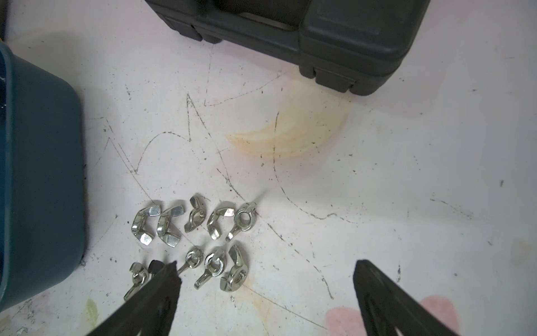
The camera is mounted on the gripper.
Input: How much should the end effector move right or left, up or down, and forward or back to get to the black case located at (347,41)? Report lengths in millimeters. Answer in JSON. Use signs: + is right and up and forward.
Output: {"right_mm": 51, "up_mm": 100, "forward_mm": 77}
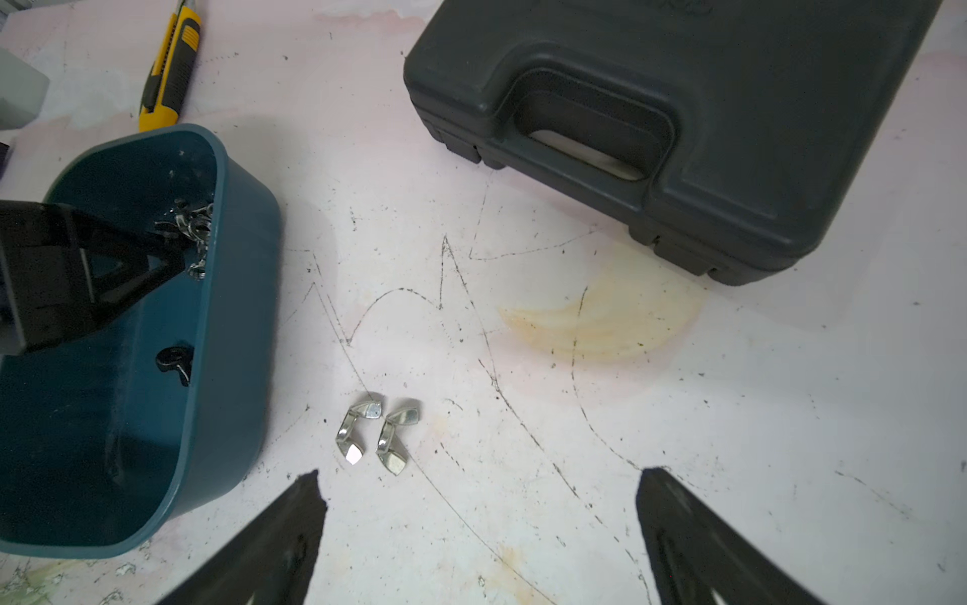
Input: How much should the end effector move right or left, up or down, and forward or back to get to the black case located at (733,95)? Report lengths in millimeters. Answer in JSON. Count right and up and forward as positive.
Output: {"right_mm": 116, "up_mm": 95, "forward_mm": 116}
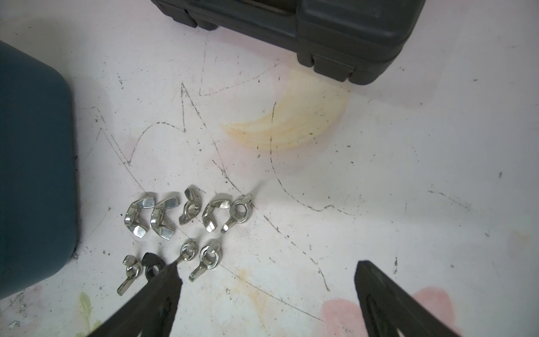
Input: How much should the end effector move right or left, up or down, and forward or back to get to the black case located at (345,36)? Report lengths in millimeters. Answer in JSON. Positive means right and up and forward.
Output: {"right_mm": 49, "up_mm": 102, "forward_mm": 78}
